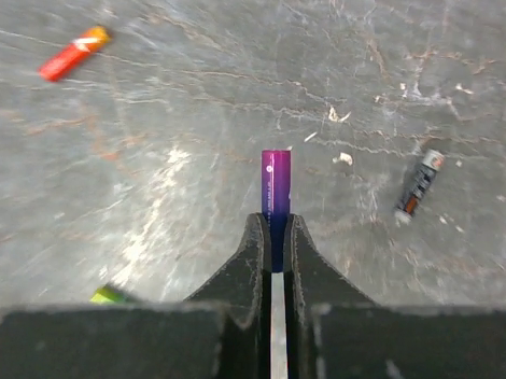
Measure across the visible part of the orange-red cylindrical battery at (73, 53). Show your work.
Actual size ≈ 4.4 cm
Edge pixels: (43, 76), (105, 30)
Size in pixels = sqrt((105 - 43)^2 + (76 - 30)^2) = 77 px
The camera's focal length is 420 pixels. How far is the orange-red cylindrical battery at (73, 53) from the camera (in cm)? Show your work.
Distance = focal length * actual size / size in pixels = 420 * 4.4 / 77 = 24.0 cm
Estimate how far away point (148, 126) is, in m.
0.240
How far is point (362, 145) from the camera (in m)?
0.236
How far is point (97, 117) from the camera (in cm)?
24.1
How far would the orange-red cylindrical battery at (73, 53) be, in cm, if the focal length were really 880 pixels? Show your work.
Distance = focal length * actual size / size in pixels = 880 * 4.4 / 77 = 50.3 cm
